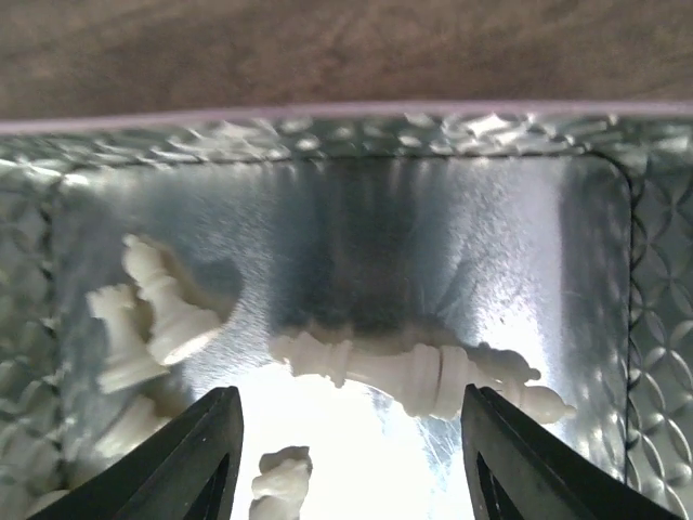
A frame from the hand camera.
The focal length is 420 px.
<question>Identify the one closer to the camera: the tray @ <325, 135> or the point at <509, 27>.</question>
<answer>tray @ <325, 135></answer>
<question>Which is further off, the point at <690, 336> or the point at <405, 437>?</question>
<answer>point at <405, 437></answer>
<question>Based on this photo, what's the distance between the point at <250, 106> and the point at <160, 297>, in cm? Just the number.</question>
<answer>6.1</answer>
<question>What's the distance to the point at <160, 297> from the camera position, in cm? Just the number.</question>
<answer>11.5</answer>
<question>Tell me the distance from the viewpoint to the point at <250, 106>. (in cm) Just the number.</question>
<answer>12.6</answer>
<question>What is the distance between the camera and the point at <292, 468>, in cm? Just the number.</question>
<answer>12.3</answer>
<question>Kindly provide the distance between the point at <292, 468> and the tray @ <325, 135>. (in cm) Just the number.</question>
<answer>9.4</answer>
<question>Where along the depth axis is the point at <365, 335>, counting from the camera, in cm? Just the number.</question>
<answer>12.4</answer>
